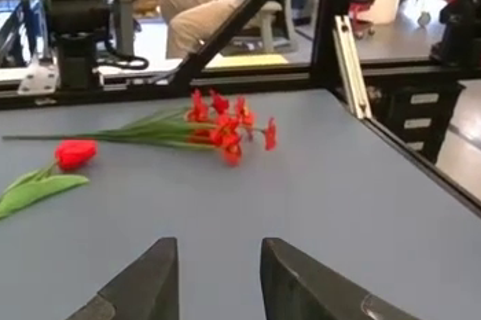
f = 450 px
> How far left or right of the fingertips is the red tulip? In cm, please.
left by 12.0
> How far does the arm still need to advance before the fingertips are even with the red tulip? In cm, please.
34.5
